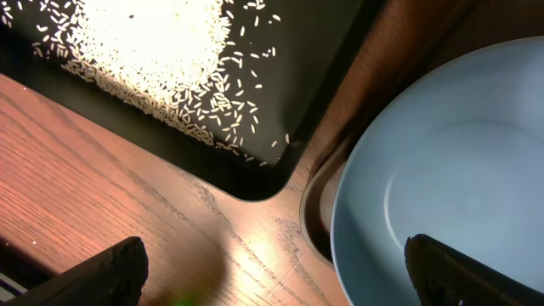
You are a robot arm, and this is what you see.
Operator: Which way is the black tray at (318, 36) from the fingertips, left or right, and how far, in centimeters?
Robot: Right: 3.0 cm.
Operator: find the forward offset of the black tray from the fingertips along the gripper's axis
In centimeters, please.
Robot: 12.8 cm.
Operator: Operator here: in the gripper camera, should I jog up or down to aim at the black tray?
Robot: Up.
